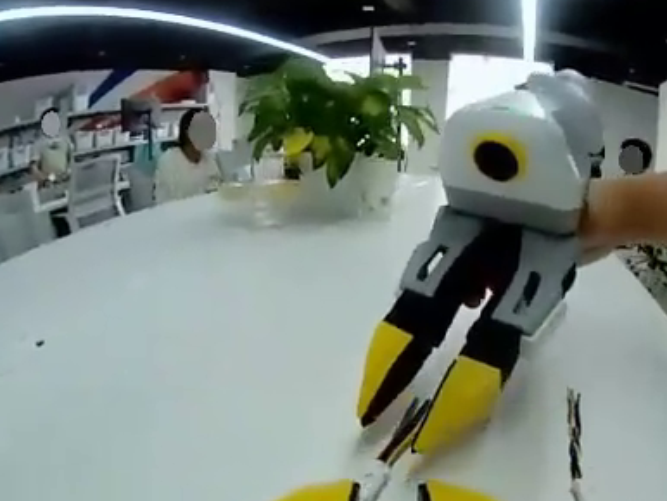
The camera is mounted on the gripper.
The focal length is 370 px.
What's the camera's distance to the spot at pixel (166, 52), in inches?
188.7 inches

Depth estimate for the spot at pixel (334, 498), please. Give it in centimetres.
8.5 centimetres

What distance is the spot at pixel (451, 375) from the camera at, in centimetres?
14.5 centimetres

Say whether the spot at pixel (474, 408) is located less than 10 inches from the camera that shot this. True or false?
true

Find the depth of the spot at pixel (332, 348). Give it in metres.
0.259 metres

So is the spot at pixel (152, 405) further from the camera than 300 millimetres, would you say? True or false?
false

